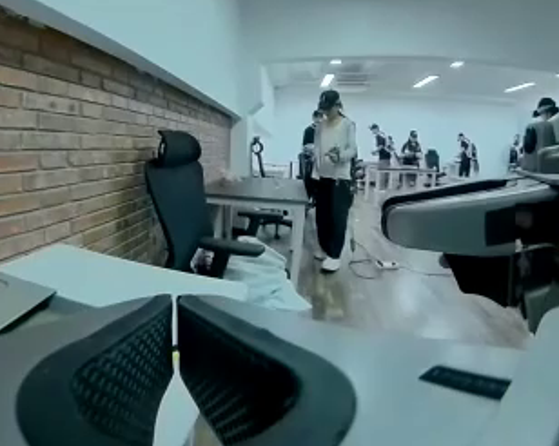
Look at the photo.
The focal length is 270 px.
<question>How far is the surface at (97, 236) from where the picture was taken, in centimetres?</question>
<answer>85.8</answer>
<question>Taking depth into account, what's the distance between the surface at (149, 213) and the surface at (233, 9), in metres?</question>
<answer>2.337</answer>
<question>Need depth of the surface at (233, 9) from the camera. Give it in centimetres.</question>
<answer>224.9</answer>
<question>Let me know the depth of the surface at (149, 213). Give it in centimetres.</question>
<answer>125.2</answer>
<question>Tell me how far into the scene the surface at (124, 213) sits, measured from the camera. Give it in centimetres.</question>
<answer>102.4</answer>
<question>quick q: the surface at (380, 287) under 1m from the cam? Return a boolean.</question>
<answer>False</answer>
